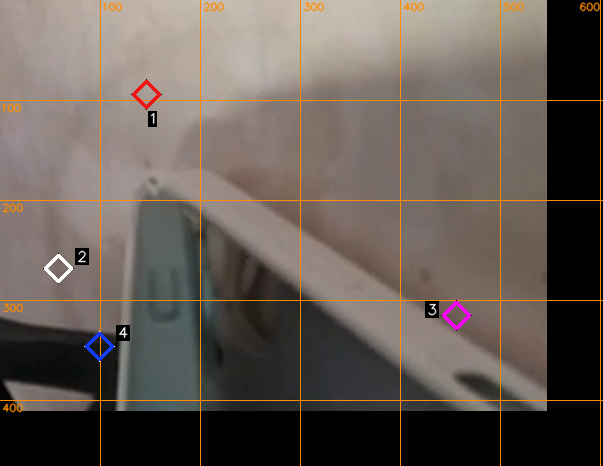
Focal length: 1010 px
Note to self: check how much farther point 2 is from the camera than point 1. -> Roughly 5.3 cm
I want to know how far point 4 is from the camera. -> Roughly 20.7 cm
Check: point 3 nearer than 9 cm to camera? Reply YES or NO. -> NO
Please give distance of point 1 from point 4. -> Roughly 5.4 cm
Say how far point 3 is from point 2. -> Roughly 15.5 cm
